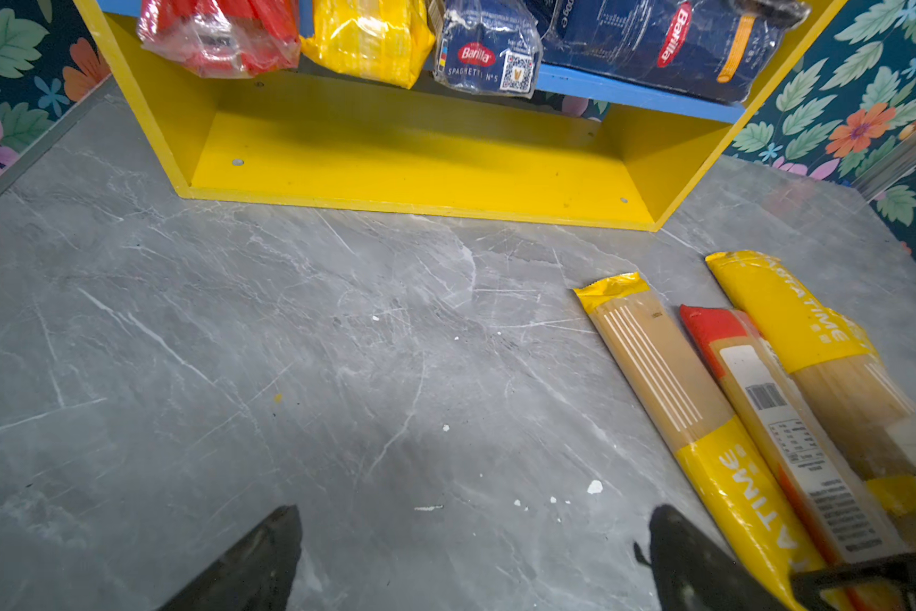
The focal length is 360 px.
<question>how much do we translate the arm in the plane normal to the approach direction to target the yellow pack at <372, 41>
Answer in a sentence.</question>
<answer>To point right at the yellow pack at <372, 41>, I need to shift 0.055 m left and 0.130 m up.</answer>
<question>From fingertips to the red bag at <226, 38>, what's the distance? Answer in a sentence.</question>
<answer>Measured at the fingertips, my distance to the red bag at <226, 38> is 0.239 m.</answer>
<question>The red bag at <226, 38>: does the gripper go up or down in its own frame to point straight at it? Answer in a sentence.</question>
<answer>For pointing at the red bag at <226, 38>, the required vertical shift in the tool frame is up.</answer>
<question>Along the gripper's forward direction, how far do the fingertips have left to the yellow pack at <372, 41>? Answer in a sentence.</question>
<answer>The approach-axis offset between the TCP and the yellow pack at <372, 41> is 0.180 m.</answer>
